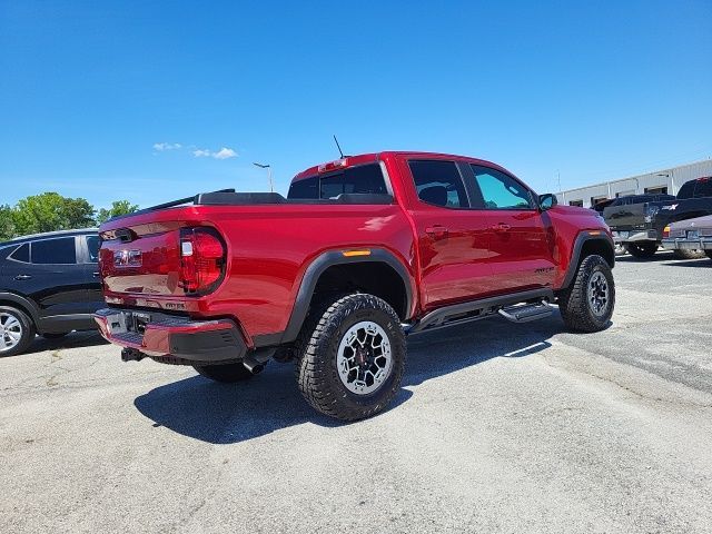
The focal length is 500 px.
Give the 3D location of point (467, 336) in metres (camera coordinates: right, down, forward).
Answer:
(1.30, 0.81, 5.86)

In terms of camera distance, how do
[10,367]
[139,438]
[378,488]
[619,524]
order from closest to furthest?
[619,524] < [378,488] < [139,438] < [10,367]

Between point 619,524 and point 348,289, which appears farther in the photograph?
point 348,289

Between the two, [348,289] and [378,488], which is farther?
[348,289]

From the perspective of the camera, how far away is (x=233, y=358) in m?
2.94

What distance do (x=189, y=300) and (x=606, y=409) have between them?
273 cm

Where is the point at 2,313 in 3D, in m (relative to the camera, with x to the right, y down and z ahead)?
(-4.64, 0.61, 6.61)

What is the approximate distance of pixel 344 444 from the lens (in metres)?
3.03

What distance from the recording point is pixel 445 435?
305 centimetres

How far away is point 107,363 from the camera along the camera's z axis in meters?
5.77

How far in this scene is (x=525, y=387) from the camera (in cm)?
385

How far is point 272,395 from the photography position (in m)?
4.09

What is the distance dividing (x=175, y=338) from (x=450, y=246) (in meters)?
2.26

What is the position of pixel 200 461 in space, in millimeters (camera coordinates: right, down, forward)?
(-901, 1128, 2922)

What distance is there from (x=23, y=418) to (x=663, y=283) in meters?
9.99

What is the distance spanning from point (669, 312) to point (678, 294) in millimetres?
1664

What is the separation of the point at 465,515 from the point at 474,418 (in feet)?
3.71

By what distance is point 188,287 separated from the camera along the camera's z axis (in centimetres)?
282

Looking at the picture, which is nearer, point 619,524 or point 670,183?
point 619,524

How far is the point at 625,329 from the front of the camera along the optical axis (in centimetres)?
570

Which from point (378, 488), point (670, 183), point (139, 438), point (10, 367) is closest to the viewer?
point (378, 488)

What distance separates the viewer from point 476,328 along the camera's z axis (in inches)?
247

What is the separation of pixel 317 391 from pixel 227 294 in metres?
0.84
